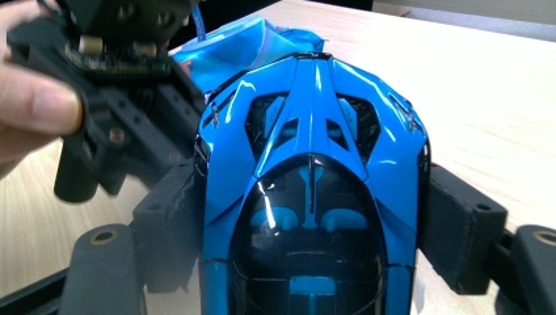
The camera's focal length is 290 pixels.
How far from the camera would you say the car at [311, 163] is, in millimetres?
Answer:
70 mm
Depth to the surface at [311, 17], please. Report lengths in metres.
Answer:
0.526 m
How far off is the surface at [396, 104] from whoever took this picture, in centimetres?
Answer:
7.3 cm
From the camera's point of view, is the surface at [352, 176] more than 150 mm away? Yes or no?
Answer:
No
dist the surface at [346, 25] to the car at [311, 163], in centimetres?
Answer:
47.2 cm
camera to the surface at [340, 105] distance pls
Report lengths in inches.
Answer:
2.9 in
